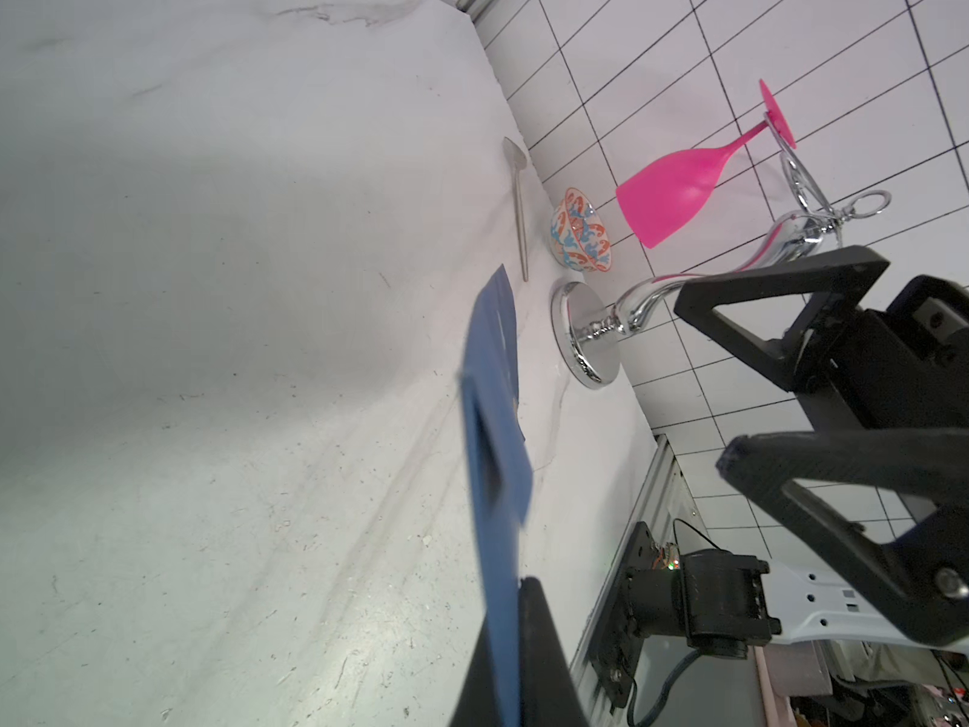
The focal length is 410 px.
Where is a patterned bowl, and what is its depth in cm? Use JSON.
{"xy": [580, 246], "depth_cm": 55.1}
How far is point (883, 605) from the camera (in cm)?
11.9
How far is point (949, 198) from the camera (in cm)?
46.1
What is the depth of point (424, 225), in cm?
40.4
